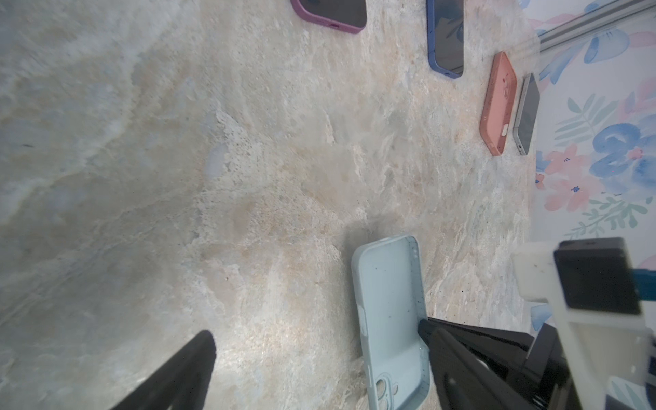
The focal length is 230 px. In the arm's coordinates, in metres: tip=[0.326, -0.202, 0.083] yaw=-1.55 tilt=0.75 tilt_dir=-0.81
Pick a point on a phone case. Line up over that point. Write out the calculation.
Phone case: pixel (311, 17)
Where the gripper would land: (258, 293)
Gap right in the picture ≈ 0.035 m
Gap up in the picture ≈ 0.183 m
Picture right, in the arm's axes = (cos(yaw), sin(yaw)) = (cos(-1.55), sin(-1.55)) = (0.021, -1.000)
Picture up, in the arm's axes = (-sin(yaw), cos(yaw)) = (1.000, 0.021)
Move = gap right × picture right + gap up × picture up = 0.035 × (0.021, -1.000) + 0.183 × (1.000, 0.021) = (0.184, -0.031) m
Goal = tip + move = (0.326, -0.202) + (0.184, -0.031) = (0.510, -0.233) m
Length of the move = √(0.184² + (-0.031)²) = 0.187 m
Lined up to begin with (within 0.02 m)? 0.187 ≥ 0.02, so no
